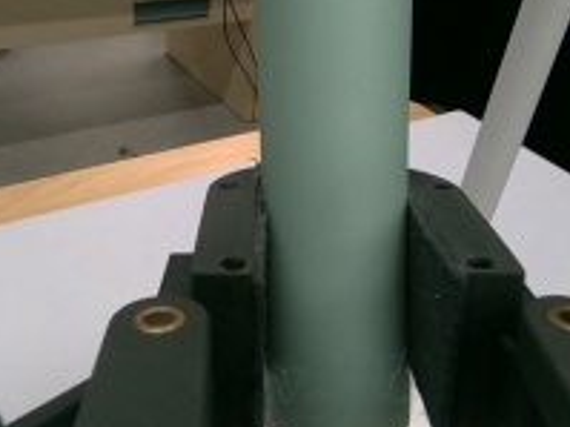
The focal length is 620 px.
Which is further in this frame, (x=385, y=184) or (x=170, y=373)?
(x=385, y=184)

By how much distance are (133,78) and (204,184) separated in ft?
5.475

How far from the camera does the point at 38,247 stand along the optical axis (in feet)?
1.395

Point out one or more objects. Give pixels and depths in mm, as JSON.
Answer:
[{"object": "handle", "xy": [333, 130], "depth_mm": 89}]

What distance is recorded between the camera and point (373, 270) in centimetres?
9.3

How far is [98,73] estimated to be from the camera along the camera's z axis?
207.1 cm

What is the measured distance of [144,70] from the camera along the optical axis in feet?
6.970

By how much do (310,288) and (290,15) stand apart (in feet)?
0.130

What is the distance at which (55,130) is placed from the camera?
1.751 m

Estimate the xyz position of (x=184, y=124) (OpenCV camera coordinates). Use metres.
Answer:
(-0.305, -0.270, 1.864)

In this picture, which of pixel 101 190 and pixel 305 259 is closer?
pixel 305 259

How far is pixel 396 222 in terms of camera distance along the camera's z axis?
9.5cm

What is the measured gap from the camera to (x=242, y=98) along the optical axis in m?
1.892

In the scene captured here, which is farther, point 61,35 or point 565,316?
point 61,35

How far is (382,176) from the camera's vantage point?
92mm

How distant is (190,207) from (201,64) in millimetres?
1632

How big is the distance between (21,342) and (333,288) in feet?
1.041

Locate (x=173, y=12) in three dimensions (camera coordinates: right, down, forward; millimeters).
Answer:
(-289, -518, 1573)
